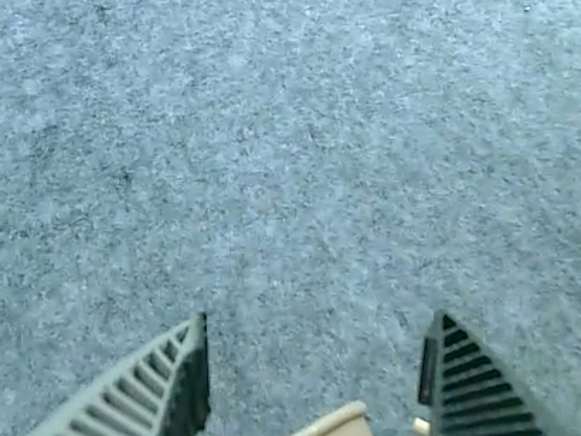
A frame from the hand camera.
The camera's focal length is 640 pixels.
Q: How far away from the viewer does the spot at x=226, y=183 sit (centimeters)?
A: I'd estimate 20.8cm.
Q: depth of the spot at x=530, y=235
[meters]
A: I'd say 0.209m.
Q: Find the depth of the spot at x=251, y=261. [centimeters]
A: Depth: 19.8cm.
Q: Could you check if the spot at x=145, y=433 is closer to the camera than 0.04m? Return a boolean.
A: false
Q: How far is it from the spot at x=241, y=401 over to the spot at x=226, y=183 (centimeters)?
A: ~6.8cm
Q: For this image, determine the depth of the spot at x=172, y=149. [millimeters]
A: I'd say 213mm.
